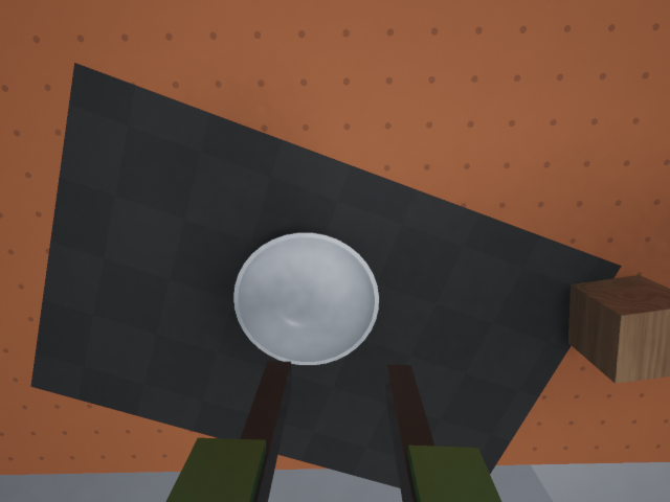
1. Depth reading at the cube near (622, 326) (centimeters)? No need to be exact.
24 centimetres
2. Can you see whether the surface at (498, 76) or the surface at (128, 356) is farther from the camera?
the surface at (128, 356)
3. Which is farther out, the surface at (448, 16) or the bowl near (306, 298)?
the bowl near (306, 298)
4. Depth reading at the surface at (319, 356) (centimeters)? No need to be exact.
28 centimetres
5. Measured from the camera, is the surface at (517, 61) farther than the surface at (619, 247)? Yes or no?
no
